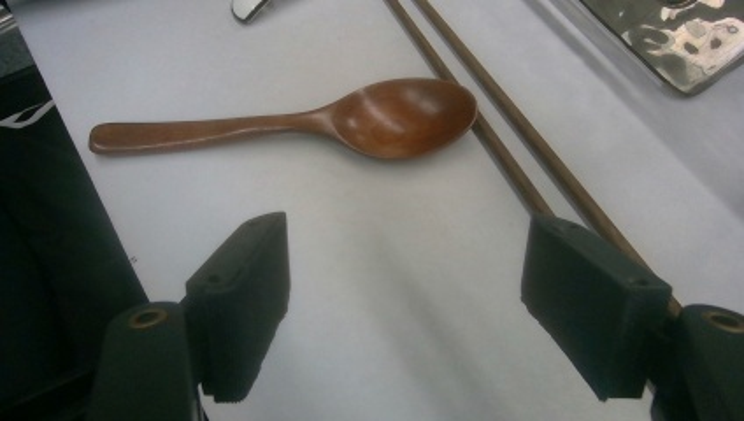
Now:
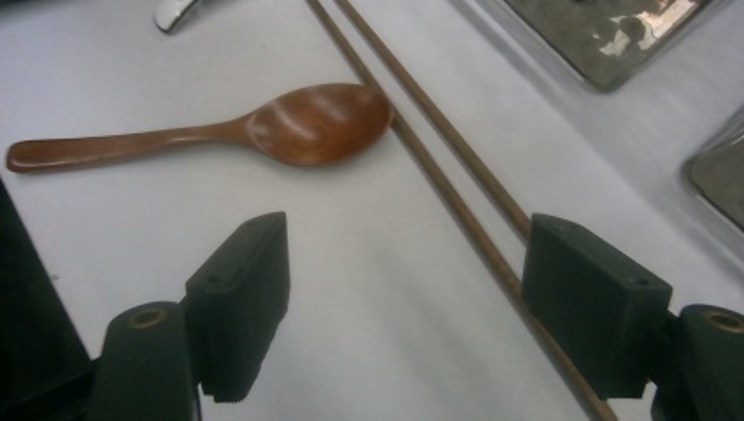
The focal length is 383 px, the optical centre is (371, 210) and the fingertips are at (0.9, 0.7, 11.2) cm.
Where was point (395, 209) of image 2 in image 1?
[474, 206]
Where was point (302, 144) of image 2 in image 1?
[382, 137]
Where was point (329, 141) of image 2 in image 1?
[408, 135]
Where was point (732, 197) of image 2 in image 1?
out of view
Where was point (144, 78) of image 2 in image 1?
[221, 65]
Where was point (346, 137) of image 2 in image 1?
[429, 132]
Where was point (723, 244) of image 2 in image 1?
out of view
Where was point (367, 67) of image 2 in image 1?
[445, 64]
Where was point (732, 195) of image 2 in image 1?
out of view
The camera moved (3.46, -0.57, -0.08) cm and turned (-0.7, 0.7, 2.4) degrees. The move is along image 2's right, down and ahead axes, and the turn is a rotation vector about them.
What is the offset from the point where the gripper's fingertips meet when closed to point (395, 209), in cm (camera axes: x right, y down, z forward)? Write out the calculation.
In image 1: (474, 206)
Lens distortion: small
With the camera's turn undone = (474, 206) rotated by (0.7, -0.7, -2.4) degrees = (469, 197)
Disparity in x = 469 − 395 = 74 px
Pixels from centre = 469 − 371 = 98 px
Depth = (focal length × move right − pixels from centre × move ahead) ÷ disparity = (383 × 3.46 − 98 × (-0.08)) ÷ 74 = (1325.18 − (-7.84)) ÷ 74 = 1333.02 ÷ 74 = 18.0 cm
Right of the camera = (x − centre x) × depth ÷ focal length = (395 − 371) × 18.0 ÷ 383 = 1.1 cm
Down from the camera = (y − centre y) × depth ÷ focal length = (209 − 210) × 18.0 ÷ 383 = 0.0 cm
From the fingertips = (right, down, depth) − fingertips = (1.1, 0.0, 18.0) − (0.9, 0.7, 11.2) = (0.2, -0.7, 6.8) cm
Between the fingers? no
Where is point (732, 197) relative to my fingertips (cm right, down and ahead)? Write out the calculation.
In image 1: out of view, so can't triangulate
Depth by eye ≈ 17.3 cm
Right of the camera ≈ 16.5 cm
Down from the camera ≈ -0.6 cm
From the fingertips = (right, down, depth) − fingertips = (16.5, -0.6, 17.3) − (0.9, 0.7, 11.2) = (15.6, -1.3, 6.1) cm
Between the fingers? no
